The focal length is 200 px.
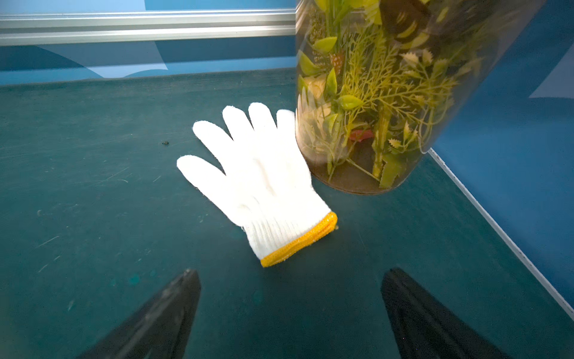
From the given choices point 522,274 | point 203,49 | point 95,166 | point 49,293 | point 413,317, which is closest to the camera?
point 413,317

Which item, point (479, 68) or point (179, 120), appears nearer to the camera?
point (479, 68)

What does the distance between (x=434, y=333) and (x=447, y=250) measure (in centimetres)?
15.5

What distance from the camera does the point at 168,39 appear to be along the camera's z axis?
319 millimetres

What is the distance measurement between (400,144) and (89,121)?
1.299 ft

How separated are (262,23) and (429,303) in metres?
0.386

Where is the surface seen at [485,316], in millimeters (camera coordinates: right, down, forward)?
(153, 101, 154)

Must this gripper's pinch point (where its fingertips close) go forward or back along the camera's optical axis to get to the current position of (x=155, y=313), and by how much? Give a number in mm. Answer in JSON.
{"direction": "back", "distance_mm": 24}

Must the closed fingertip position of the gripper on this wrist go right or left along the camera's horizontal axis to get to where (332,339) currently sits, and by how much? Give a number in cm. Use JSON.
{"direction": "right", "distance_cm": 2.8}

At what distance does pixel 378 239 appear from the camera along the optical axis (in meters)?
0.190

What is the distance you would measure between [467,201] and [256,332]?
9.81 inches

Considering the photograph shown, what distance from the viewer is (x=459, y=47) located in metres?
0.119

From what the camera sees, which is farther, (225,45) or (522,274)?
(225,45)

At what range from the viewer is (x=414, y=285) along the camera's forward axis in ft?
0.264

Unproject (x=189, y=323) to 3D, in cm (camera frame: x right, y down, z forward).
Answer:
(-4.3, 6.3, 9.1)

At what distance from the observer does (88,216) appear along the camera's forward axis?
0.633 feet

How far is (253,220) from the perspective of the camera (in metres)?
0.191

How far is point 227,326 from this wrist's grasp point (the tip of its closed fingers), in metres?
0.084

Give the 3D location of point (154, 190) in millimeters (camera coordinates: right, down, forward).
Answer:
(-140, 15, 215)

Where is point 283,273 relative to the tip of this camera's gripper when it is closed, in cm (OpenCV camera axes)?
(-0.6, 2.5, 7.3)

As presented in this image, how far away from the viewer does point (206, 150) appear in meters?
0.255

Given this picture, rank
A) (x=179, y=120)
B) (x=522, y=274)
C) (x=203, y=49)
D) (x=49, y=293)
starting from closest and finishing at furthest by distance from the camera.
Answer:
(x=49, y=293)
(x=522, y=274)
(x=179, y=120)
(x=203, y=49)

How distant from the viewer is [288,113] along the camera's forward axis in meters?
0.298

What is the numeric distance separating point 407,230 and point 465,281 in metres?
0.054

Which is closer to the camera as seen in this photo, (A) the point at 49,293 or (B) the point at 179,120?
(A) the point at 49,293

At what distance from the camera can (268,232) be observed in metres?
0.183

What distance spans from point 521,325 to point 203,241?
10.18 inches
